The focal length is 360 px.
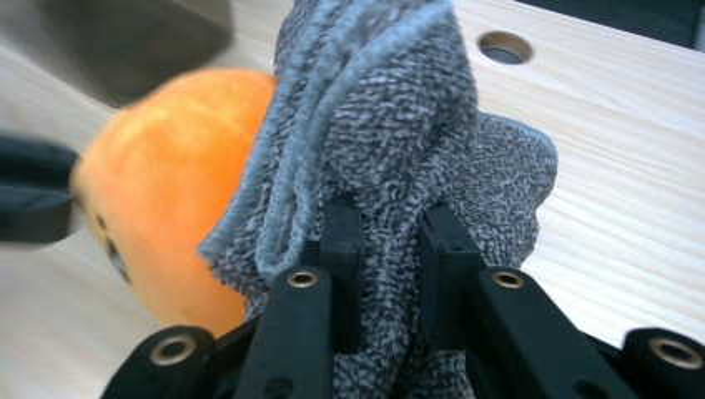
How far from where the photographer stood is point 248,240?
3.60 inches

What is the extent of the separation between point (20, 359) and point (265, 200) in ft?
0.591

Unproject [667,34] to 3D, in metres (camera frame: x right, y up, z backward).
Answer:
(1.284, 0.671, -1.462)

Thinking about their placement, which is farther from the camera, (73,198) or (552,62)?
(552,62)

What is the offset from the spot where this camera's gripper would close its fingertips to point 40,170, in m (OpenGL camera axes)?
(-0.122, 0.017, -0.018)

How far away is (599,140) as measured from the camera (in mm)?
266

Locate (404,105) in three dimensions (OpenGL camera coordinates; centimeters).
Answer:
(1.2, 2.2, -8.4)

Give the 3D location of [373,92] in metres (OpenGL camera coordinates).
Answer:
(0.005, 0.025, -0.084)

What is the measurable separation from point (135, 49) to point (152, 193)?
0.191 m

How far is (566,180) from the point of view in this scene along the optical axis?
0.245 metres

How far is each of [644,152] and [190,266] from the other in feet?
1.012

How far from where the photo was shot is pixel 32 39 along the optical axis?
0.236 metres

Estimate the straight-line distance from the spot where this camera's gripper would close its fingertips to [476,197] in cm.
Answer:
3.1

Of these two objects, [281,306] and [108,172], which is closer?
[281,306]

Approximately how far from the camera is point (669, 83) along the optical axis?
0.303m

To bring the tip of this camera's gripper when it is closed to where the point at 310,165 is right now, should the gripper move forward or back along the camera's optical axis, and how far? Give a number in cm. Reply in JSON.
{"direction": "back", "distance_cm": 2.2}

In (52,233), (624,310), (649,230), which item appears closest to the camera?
(52,233)

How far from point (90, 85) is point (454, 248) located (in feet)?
0.931

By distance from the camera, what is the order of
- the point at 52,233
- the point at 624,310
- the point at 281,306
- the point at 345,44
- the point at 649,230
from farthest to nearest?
the point at 649,230, the point at 624,310, the point at 52,233, the point at 345,44, the point at 281,306

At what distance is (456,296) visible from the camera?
7.5cm

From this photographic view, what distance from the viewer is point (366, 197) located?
3.47 inches

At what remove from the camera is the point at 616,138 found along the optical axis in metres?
0.267

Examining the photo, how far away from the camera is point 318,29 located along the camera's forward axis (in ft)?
0.302

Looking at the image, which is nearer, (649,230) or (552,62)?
(649,230)

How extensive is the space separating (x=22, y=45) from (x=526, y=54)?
0.408m

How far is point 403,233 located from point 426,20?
5.2 cm

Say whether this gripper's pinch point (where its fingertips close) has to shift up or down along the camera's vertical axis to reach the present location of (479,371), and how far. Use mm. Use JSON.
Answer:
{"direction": "down", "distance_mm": 25}
